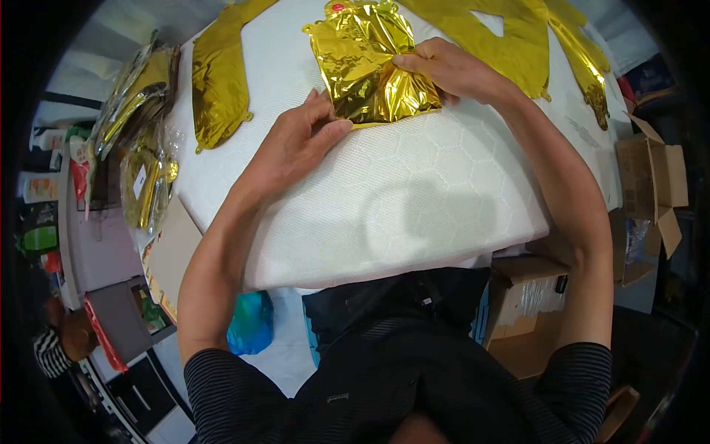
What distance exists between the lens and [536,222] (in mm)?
257

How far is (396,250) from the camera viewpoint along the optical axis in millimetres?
278

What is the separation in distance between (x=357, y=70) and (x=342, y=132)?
0.083 m

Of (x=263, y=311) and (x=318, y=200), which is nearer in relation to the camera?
(x=318, y=200)

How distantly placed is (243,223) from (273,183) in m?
0.058

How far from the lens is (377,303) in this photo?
0.449m

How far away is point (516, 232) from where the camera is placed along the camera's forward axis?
0.861ft

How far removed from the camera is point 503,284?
1.877 ft

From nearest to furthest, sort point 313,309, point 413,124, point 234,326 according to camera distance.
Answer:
1. point 413,124
2. point 313,309
3. point 234,326

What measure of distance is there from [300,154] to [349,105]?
8.6 cm

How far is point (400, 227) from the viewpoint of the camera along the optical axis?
274 millimetres

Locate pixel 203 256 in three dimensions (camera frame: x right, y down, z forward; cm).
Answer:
(-17.7, 2.3, 20.8)

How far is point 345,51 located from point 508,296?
3.010 feet

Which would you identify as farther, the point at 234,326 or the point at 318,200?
the point at 234,326

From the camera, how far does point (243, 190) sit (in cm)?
20.9

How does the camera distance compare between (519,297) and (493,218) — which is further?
(519,297)

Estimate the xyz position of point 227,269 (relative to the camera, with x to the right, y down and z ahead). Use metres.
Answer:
(-0.157, 0.039, 0.229)

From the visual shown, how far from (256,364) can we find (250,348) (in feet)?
1.361

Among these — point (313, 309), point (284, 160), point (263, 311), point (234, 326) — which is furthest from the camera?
point (263, 311)

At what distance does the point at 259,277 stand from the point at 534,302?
0.983 m

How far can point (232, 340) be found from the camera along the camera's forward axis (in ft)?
2.296

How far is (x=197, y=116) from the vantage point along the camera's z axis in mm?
280

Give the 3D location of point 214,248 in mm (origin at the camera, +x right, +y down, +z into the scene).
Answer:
(-160, 13, 209)
